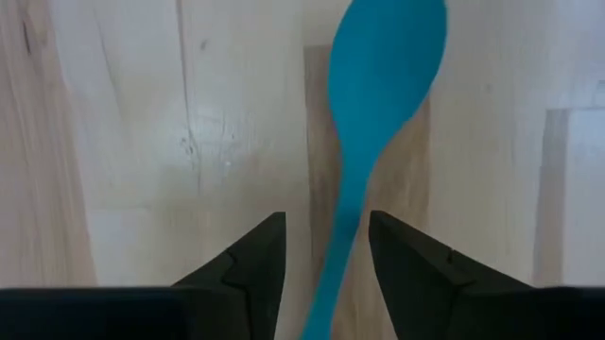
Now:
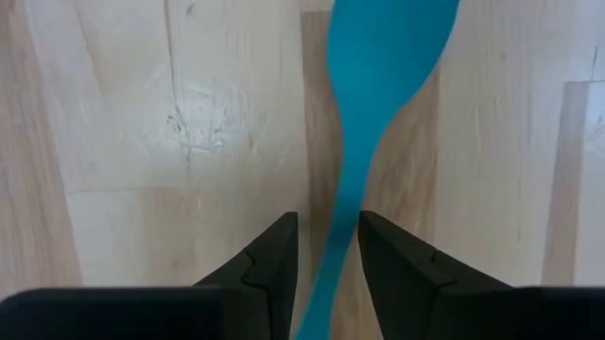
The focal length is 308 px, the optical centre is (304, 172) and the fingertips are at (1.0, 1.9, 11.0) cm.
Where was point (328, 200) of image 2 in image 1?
[328, 211]
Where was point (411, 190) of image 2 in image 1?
[407, 202]
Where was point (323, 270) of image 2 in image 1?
[325, 274]
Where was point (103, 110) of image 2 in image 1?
[122, 134]
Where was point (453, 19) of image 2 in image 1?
[442, 49]
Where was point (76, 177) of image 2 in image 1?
[95, 195]
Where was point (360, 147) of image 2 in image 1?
[358, 166]
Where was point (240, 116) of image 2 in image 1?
[247, 139]
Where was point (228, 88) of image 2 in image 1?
[236, 114]
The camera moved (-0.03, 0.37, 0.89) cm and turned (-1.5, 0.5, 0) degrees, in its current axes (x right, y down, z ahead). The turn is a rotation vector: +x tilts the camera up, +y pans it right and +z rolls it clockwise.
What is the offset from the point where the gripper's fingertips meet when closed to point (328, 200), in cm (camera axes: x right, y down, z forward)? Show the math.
In image 1: (328, 211)
Lens distortion: small
With the camera's turn undone = (328, 211) rotated by (1.5, -0.5, 0) degrees = (325, 203)
Disparity in x = 325 - 328 = -3 px, too small to triangulate
Estimated depth ~ 11.1 cm
Right of the camera = (x - centre x) * depth / focal length = (328 - 304) * 11.1 / 308 = 0.9 cm
Down from the camera = (y - centre y) * depth / focal length = (200 - 172) * 11.1 / 308 = 1.0 cm
From the fingertips = (right, down, depth) - fingertips = (0.9, 1.0, 11.1) - (1.0, 1.9, 11.0) = (-0.1, -0.9, 0.1) cm
Between the fingers? yes
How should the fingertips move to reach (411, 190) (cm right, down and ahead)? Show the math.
In image 1: (407, 202)
Lens distortion: small
With the camera's turn undone = (407, 202) rotated by (1.5, -0.5, 0) degrees = (404, 194)
Disparity in x = 404 - 411 = -7 px, too small to triangulate
Estimated depth ~ 11.1 cm
Right of the camera = (x - centre x) * depth / focal length = (411 - 304) * 11.1 / 308 = 3.9 cm
Down from the camera = (y - centre y) * depth / focal length = (190 - 172) * 11.1 / 308 = 0.6 cm
From the fingertips = (right, down, depth) - fingertips = (3.9, 0.6, 11.1) - (1.0, 1.9, 11.0) = (2.9, -1.3, 0.1) cm
Between the fingers? maybe
